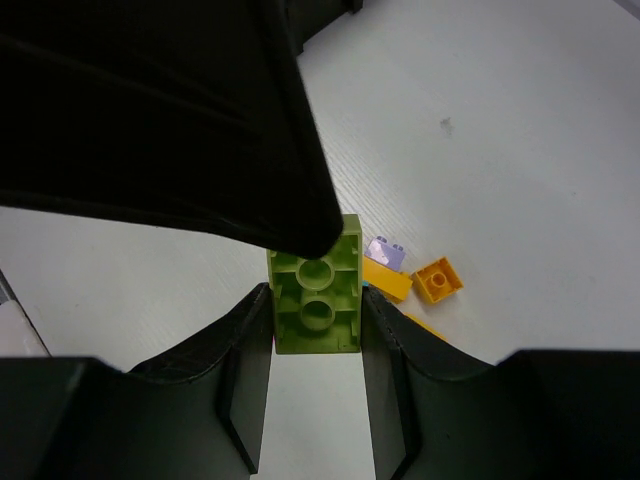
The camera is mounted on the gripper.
[INFO] depth gap the spot at pixel (38,228) vs the lime brick @ (316,287): 25.8 cm.
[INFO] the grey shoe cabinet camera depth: Not found.
[INFO] further back: the spot at pixel (591,197) or the spot at pixel (39,196): The spot at pixel (591,197).
